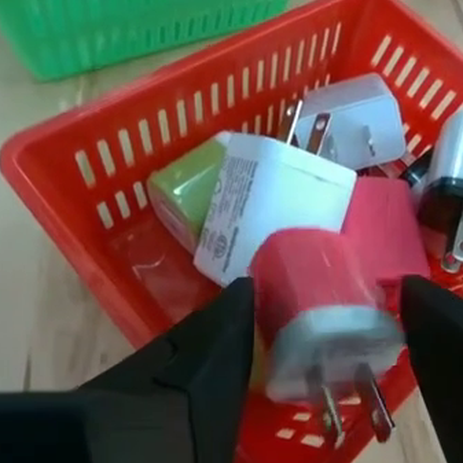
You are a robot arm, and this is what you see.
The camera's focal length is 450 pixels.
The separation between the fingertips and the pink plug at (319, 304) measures 14mm.
